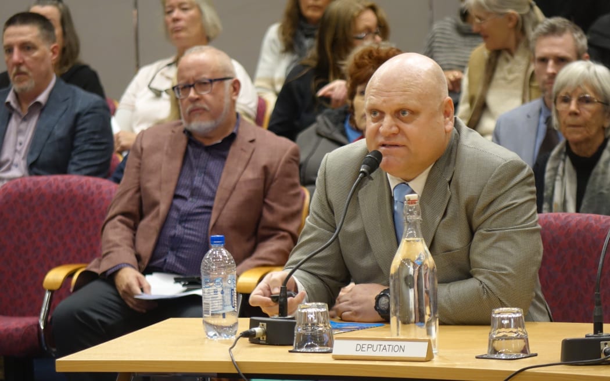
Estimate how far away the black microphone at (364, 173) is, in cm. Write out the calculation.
Opposite edges: (379, 150), (278, 307)
Real size across the view ≈ 40.9 cm
Apparent size = √((379 - 278)² + (307 - 150)²) = 187 px
Focal length ≈ 1760 px
Depth = focal length × real size / apparent size = 1760 × 40.9 / 187 = 384.9 cm
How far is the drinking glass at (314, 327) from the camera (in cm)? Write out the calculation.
Opposite edges: (312, 302), (312, 353)
Real size across the view ≈ 10.3 cm
Apparent size = 353 - 302 = 51 px
Depth = focal length × real size / apparent size = 1760 × 10.3 / 51 = 355.5 cm
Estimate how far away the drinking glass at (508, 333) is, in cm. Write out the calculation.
Opposite edges: (507, 307), (507, 359)
Real size across the view ≈ 9.8 cm
Apparent size = 359 - 307 = 52 px
Depth = focal length × real size / apparent size = 1760 × 9.8 / 52 = 331.7 cm
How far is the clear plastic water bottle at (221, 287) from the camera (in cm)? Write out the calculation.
Opposite edges: (217, 235), (221, 339)
Real size across the view ≈ 24.5 cm
Apparent size = √((221 - 217)² + (339 - 235)²) = 104 px
Depth = focal length × real size / apparent size = 1760 × 24.5 / 104 = 414.6 cm
